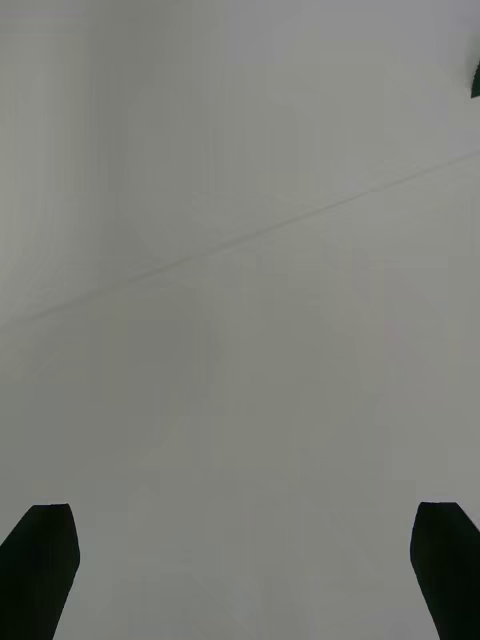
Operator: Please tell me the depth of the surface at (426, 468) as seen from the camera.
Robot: 266 millimeters
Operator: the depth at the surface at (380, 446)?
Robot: 277 millimeters
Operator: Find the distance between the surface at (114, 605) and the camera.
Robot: 300 millimeters
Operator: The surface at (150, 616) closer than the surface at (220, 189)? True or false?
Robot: True
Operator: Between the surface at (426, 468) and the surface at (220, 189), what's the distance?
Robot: 280 millimeters
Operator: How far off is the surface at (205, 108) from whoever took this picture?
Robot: 386 millimeters
